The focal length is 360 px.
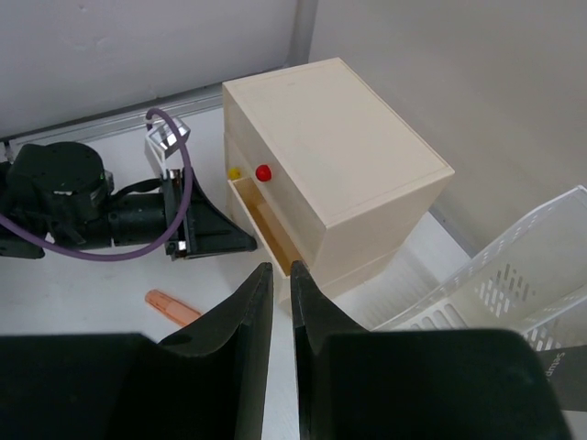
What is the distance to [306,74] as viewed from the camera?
45.5 cm

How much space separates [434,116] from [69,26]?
65.0 centimetres

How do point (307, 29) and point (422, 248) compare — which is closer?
point (422, 248)

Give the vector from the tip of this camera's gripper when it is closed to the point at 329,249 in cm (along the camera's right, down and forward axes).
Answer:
(4.0, 0.9, 22.2)

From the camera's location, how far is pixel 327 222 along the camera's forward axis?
32.8cm

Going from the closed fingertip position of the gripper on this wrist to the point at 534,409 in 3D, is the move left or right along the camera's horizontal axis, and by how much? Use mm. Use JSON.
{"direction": "right", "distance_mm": 25}

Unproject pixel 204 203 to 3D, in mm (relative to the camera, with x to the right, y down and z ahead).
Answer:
(-103, -21, 408)

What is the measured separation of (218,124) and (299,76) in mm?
321

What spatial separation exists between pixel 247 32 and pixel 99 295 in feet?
2.123

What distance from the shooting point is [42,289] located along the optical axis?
1.626ft

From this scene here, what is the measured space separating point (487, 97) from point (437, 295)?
0.982 ft

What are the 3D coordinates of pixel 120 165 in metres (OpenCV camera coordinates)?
(-0.309, -0.101, 0.637)

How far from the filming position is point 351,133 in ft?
1.315

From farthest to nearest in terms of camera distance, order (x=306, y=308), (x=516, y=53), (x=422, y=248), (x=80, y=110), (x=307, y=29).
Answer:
(x=307, y=29), (x=80, y=110), (x=422, y=248), (x=516, y=53), (x=306, y=308)

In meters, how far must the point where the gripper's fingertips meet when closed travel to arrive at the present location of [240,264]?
0.419

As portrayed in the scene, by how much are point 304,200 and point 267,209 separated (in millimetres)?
141

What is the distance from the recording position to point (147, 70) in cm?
75.7

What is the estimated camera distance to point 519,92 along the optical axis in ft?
1.584

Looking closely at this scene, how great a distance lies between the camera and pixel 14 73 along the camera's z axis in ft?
2.073

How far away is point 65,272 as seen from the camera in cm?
51.3

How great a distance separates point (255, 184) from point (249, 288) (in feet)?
1.199

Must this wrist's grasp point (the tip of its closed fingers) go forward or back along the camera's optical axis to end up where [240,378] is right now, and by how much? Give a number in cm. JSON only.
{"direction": "back", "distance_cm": 7.8}

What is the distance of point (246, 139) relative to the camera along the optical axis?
42.7cm

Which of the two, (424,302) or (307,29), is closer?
(424,302)

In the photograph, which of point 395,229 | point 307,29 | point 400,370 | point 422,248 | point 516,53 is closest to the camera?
point 400,370

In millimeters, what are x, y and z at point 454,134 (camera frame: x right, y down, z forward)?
(262, -146, 594)
